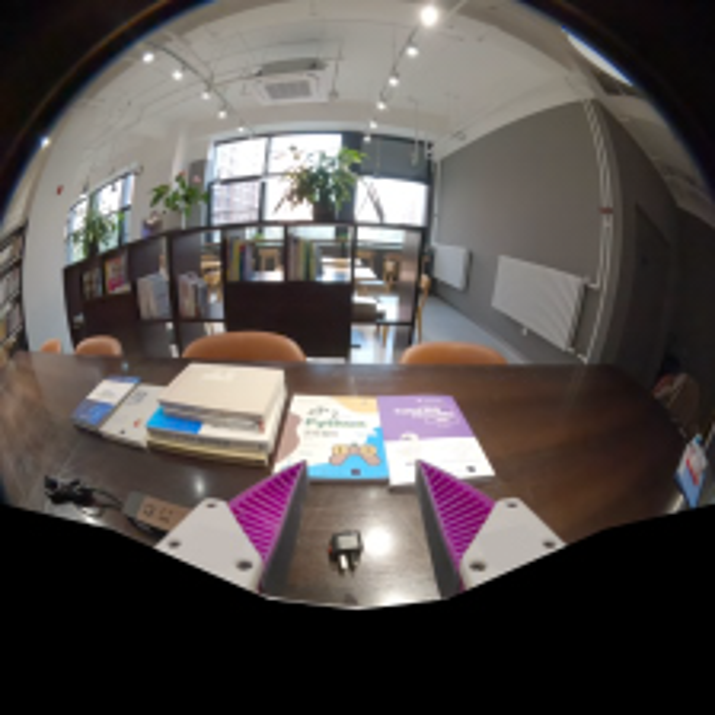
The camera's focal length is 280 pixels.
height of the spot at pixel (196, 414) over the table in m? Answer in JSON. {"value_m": 0.07}
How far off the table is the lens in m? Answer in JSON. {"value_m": 0.37}
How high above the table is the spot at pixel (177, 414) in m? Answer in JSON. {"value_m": 0.06}
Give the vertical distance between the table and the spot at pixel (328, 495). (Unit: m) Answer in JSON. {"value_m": 0.00}
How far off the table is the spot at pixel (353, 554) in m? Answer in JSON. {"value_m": 0.02}
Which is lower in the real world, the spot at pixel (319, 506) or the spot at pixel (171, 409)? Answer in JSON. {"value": "spot at pixel (319, 506)"}
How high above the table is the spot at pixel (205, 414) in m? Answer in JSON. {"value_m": 0.07}
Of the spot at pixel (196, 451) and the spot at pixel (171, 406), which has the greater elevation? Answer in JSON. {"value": "spot at pixel (171, 406)"}
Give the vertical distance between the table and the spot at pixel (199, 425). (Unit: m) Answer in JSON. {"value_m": 0.05}
